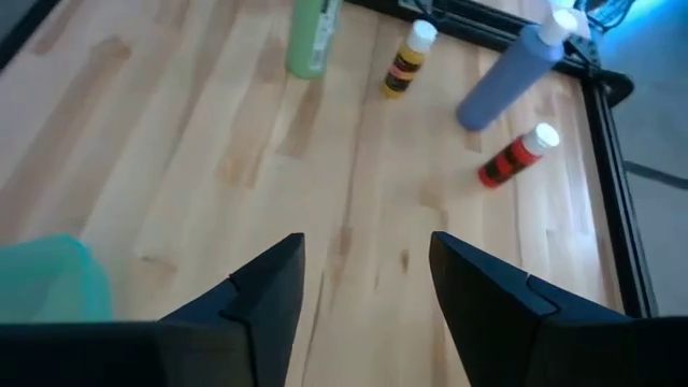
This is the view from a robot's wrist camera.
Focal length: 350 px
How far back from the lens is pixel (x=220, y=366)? 4.9 centimetres
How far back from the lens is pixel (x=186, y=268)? 31.9 centimetres
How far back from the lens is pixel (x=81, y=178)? 32.9 centimetres
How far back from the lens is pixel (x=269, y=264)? 8.2 centimetres
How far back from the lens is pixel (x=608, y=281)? 42.0 centimetres
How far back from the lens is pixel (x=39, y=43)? 37.5 centimetres
